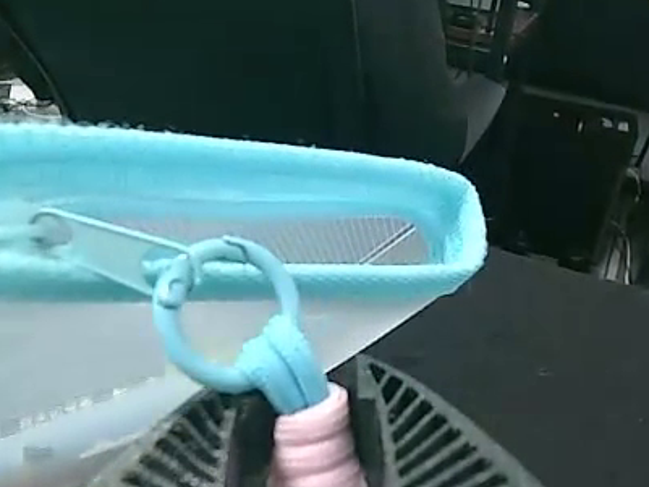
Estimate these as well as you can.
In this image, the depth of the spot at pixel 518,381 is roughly 347mm.
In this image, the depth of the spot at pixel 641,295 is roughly 403mm.
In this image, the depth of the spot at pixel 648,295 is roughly 403mm.
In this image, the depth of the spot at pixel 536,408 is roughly 335mm.
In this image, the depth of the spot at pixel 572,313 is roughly 389mm.
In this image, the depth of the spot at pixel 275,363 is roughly 115mm.
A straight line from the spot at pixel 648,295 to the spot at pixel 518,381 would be 111mm long.
